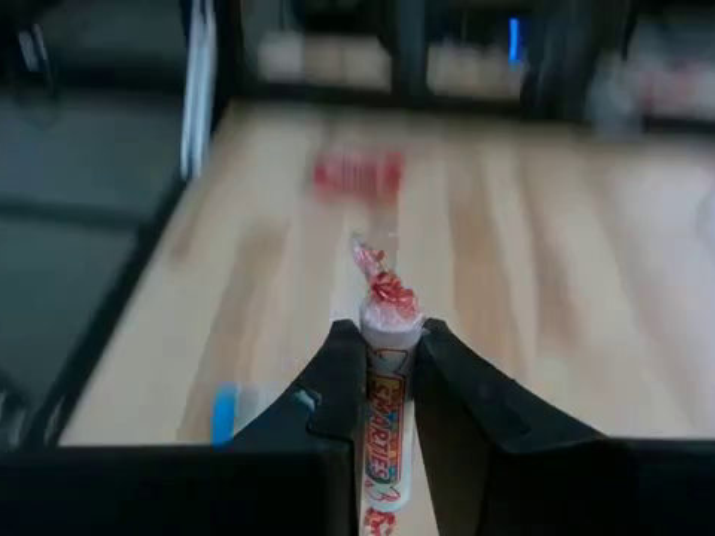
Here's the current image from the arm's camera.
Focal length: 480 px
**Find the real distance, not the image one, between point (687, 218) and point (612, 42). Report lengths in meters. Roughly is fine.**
around 0.19 m

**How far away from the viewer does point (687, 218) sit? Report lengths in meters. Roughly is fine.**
around 0.44 m

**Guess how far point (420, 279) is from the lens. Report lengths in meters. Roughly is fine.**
around 0.37 m

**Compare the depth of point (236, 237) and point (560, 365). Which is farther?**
point (236, 237)

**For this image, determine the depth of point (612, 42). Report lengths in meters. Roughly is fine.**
around 0.47 m

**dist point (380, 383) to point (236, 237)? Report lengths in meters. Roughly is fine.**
around 0.31 m

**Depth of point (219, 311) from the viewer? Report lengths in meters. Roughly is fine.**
around 0.33 m

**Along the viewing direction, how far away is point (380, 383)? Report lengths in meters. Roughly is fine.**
around 0.10 m

